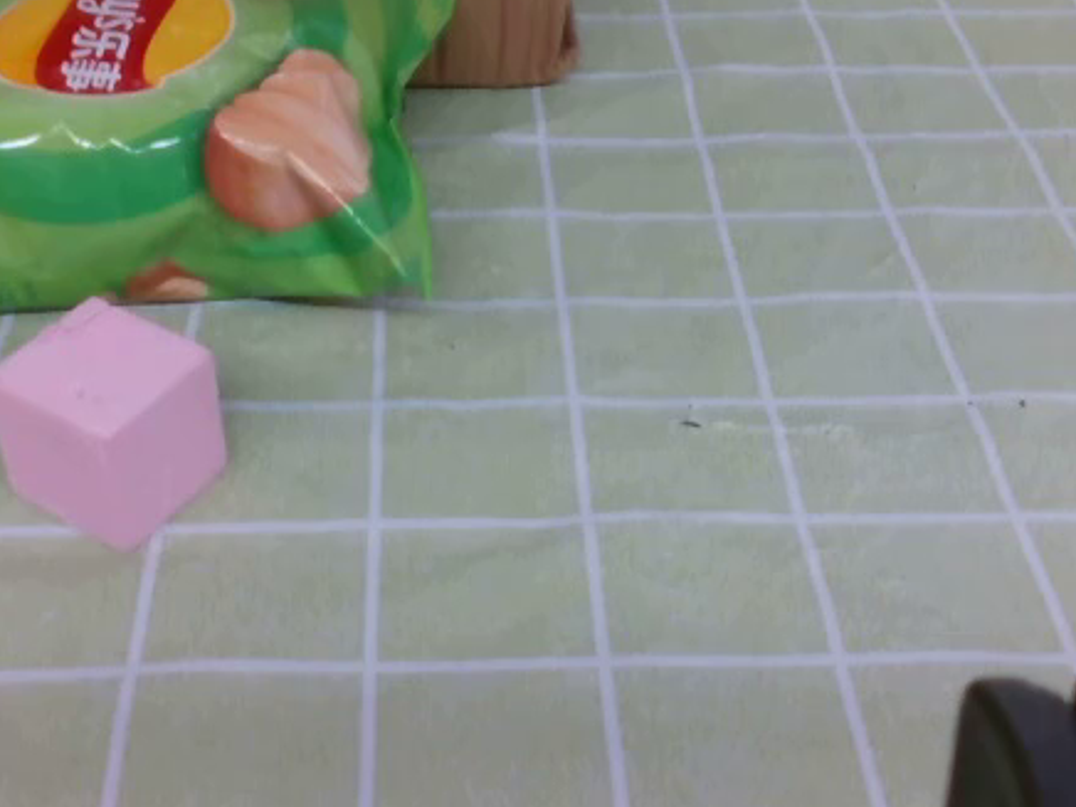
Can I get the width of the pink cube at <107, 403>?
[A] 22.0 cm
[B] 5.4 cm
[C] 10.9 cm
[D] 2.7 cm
B
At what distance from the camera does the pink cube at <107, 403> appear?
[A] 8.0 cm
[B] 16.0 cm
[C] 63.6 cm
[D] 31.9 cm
D
